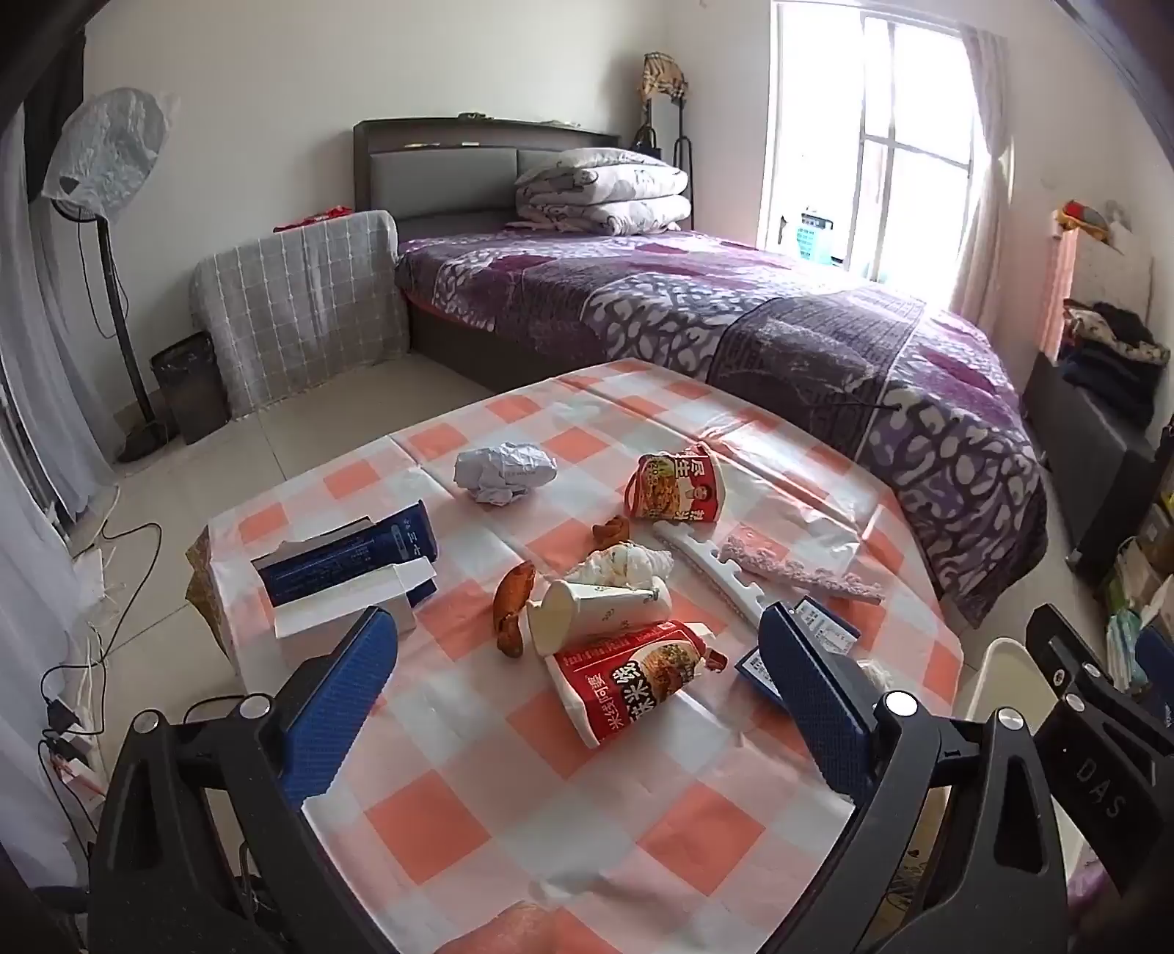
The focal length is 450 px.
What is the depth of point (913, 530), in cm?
50.7
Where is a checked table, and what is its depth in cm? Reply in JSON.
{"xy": [558, 823], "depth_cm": 20.2}
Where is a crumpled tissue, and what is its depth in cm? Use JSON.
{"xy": [632, 566], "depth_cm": 33.2}
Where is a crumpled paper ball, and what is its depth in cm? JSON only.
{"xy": [503, 474], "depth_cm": 39.7}
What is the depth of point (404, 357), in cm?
142.4
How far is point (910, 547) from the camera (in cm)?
40.0
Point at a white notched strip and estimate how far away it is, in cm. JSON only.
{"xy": [709, 566], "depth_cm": 34.8}
